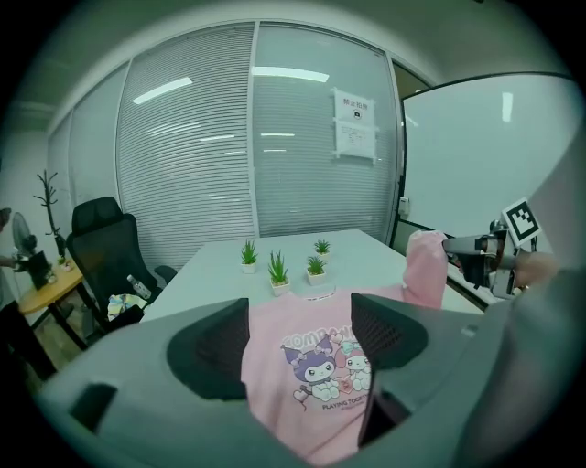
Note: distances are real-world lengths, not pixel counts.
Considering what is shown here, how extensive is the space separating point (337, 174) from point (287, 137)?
1.283ft

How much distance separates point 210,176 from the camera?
0.712 metres

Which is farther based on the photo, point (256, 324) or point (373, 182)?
point (373, 182)

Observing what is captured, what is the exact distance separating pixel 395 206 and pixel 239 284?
1.219 m

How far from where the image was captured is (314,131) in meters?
0.743

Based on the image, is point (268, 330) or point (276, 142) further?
point (276, 142)

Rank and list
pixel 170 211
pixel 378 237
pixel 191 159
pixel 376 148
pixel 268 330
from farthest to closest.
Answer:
pixel 378 237 → pixel 376 148 → pixel 170 211 → pixel 191 159 → pixel 268 330

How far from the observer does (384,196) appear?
3.243 feet

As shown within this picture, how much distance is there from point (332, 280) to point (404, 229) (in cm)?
104.4

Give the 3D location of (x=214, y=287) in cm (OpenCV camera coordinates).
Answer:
(-27.9, 18.8, 40.8)

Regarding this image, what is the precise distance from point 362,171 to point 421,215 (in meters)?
0.500

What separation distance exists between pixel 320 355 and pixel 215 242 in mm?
779

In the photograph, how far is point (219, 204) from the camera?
30.60 inches

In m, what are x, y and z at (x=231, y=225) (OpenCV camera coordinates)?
(-0.424, -0.043, 0.834)

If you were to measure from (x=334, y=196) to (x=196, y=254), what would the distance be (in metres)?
0.902

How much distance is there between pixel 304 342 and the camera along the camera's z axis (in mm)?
246

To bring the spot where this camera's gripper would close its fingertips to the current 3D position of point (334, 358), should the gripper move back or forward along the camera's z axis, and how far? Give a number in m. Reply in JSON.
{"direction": "forward", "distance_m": 0.100}

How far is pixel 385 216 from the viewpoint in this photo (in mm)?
1056

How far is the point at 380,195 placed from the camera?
0.977m

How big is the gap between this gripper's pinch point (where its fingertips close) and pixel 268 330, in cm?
24.3

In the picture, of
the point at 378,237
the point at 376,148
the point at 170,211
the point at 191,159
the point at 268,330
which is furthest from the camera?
the point at 378,237

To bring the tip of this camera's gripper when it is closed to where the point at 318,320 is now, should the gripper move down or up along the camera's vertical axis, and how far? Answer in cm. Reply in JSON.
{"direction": "down", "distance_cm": 15.9}

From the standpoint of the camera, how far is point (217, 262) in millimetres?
551

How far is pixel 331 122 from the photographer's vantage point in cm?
73.9

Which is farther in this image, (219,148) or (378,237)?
(378,237)

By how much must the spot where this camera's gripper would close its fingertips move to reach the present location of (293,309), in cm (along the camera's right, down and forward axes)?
(-1.8, 14.6, 21.8)

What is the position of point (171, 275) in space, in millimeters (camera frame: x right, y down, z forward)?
(-728, 254, 617)
